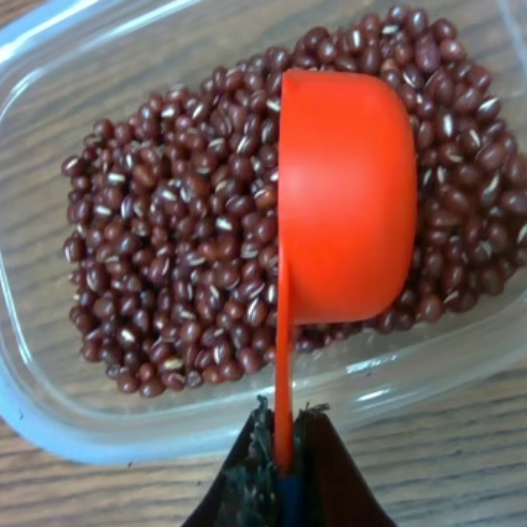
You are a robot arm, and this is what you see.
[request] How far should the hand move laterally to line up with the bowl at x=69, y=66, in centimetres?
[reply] left 9.9 cm
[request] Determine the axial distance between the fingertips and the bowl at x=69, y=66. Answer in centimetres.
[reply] about 14.3 cm
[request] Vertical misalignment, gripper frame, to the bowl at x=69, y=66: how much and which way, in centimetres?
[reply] up 6.3 cm
